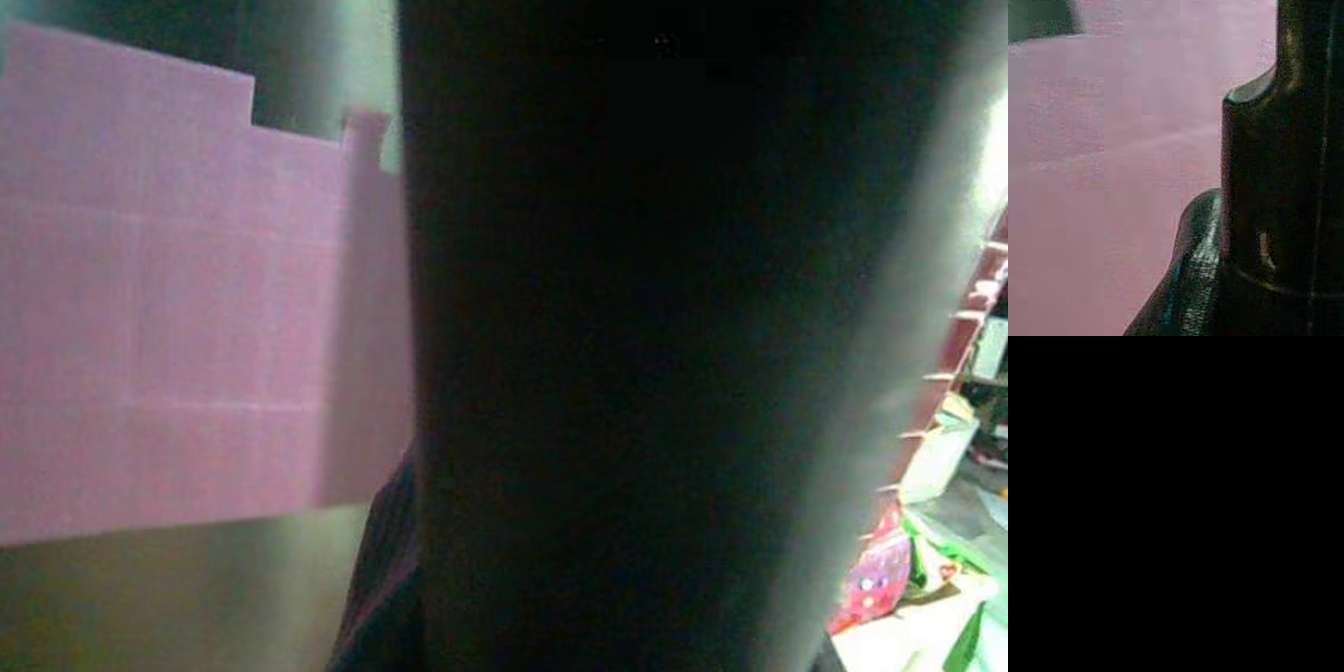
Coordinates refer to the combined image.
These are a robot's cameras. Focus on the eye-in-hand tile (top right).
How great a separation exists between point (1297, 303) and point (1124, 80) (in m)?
0.327

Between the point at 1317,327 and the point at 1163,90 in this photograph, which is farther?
the point at 1163,90

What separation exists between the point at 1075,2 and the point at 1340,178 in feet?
1.075

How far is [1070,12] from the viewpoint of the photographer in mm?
350

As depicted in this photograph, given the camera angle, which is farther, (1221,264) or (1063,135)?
(1063,135)

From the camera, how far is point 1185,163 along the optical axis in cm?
39.3

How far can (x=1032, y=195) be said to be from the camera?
368 mm

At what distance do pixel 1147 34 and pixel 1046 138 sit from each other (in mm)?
103

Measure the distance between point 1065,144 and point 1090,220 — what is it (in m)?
0.060

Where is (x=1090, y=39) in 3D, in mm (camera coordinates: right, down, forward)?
(-57, -88, 356)

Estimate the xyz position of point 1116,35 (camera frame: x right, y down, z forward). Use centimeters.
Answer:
(-4.0, -9.2, 36.0)

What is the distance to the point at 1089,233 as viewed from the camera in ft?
1.262

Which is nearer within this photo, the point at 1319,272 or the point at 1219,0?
the point at 1319,272

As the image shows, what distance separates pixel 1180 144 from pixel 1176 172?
0.023 meters

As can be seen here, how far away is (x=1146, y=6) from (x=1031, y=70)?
9.1 cm

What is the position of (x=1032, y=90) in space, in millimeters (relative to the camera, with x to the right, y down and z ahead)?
(-95, -51, 353)

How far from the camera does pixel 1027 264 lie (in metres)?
0.378

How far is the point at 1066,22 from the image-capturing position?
0.350 meters

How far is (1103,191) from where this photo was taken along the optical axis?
381 millimetres

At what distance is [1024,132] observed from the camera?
0.358 metres

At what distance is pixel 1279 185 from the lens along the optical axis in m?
0.054
